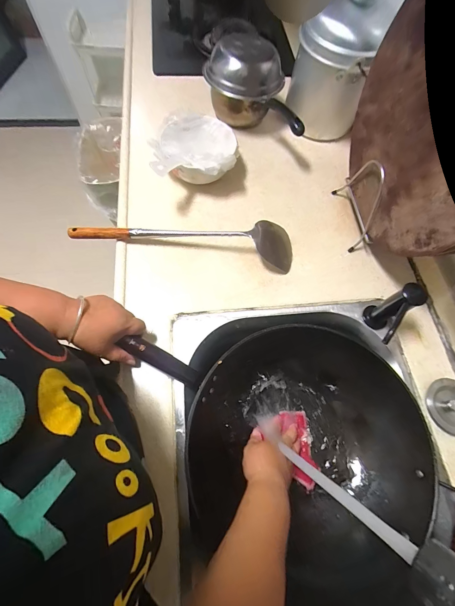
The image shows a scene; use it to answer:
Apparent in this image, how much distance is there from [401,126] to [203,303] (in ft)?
1.43

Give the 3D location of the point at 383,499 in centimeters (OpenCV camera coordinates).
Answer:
(24.8, 31.3, 43.6)

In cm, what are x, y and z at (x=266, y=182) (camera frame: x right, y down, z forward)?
(8.9, -27.6, 62.6)

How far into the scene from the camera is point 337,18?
50.4 cm

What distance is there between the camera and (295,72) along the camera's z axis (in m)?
0.63

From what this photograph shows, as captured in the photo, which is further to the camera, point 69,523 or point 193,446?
point 193,446

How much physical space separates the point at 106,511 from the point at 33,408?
0.09 m

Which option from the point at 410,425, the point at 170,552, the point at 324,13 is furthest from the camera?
the point at 324,13

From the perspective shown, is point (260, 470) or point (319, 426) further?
point (319, 426)

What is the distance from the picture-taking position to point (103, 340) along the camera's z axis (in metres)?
0.38

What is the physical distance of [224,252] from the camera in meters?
0.54

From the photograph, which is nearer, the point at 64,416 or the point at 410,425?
the point at 64,416

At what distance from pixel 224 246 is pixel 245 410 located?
1.042 ft

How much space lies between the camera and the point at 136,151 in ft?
2.03

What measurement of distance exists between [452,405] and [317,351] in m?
0.23

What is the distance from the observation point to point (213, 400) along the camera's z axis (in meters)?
0.46

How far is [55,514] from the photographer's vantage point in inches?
6.14

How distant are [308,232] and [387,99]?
24.7 cm

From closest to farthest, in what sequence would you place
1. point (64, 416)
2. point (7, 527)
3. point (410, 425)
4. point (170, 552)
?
point (7, 527)
point (64, 416)
point (170, 552)
point (410, 425)

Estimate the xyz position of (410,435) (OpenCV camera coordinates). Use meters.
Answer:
(0.298, 0.216, 0.446)

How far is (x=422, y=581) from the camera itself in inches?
9.00

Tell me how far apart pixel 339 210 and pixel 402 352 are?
0.32m

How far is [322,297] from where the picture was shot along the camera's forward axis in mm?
519
